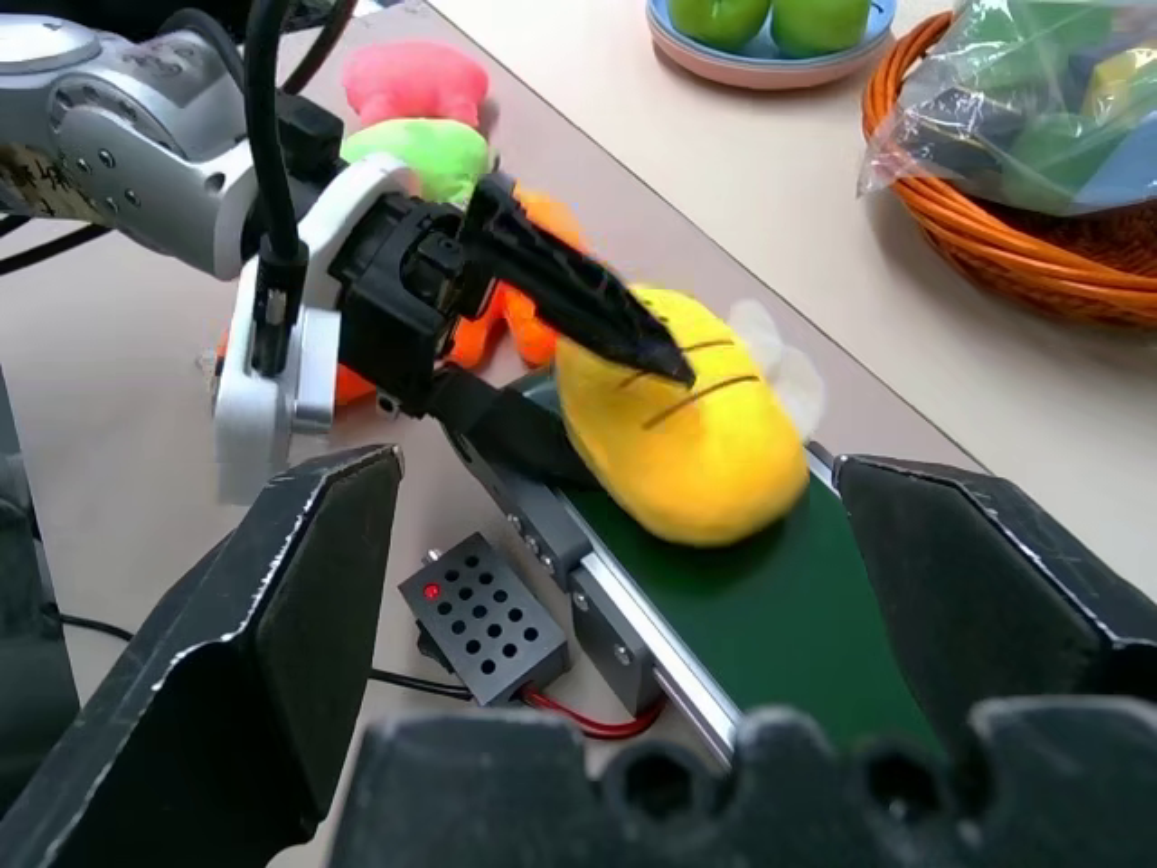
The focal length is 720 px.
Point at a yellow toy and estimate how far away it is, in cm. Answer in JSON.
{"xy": [705, 462], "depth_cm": 23.5}
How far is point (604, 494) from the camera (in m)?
0.259
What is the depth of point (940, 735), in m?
0.079
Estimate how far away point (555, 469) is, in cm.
25.8
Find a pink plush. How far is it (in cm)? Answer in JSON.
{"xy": [395, 80], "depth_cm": 47.3}
